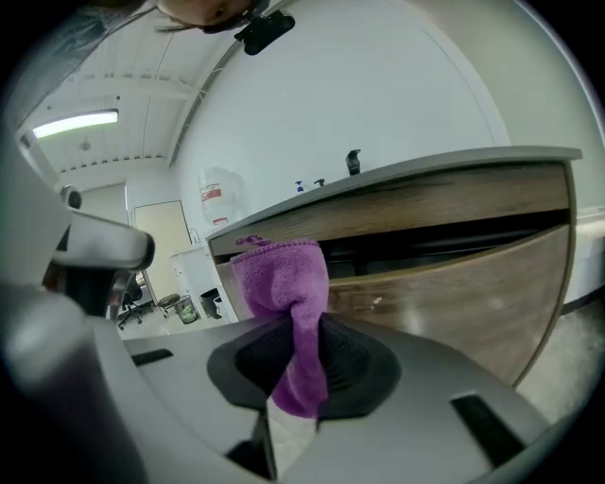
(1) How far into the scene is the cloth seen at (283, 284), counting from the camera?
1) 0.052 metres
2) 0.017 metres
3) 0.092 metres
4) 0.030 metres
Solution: 3)
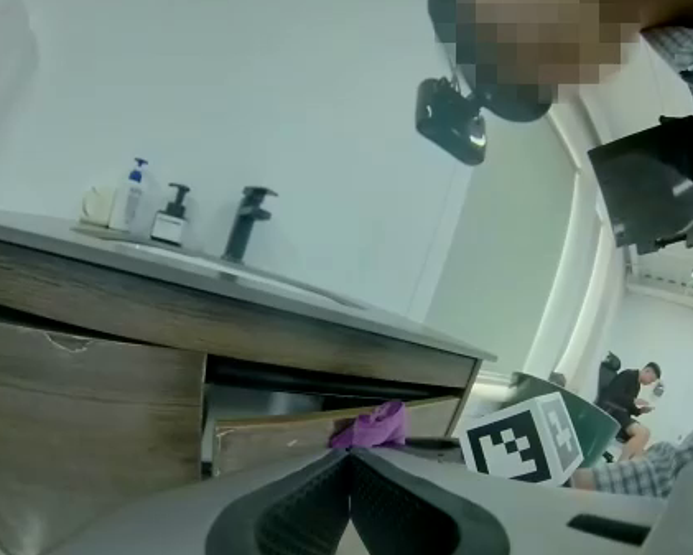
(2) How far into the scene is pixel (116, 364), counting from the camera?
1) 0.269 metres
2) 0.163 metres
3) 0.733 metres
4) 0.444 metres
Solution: 2)
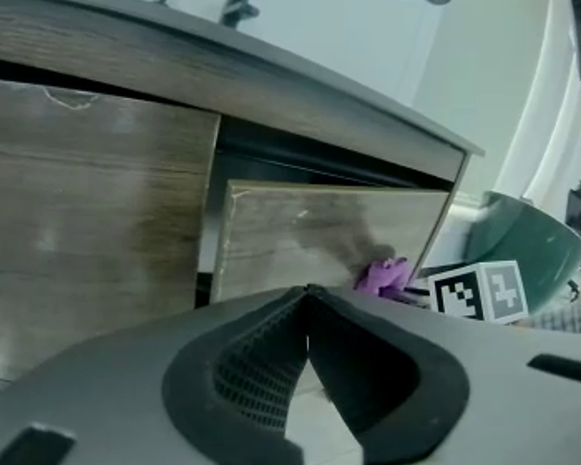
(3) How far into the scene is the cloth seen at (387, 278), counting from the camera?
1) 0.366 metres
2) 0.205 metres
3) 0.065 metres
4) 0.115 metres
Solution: 1)
